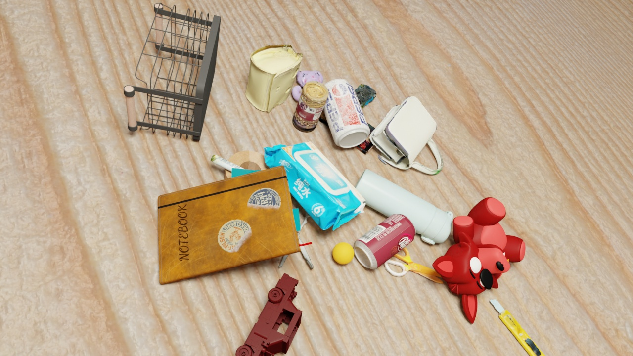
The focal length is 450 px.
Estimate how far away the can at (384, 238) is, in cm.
85.2
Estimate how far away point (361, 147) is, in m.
1.016
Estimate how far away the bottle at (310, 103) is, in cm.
96.3
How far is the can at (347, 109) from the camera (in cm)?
97.4
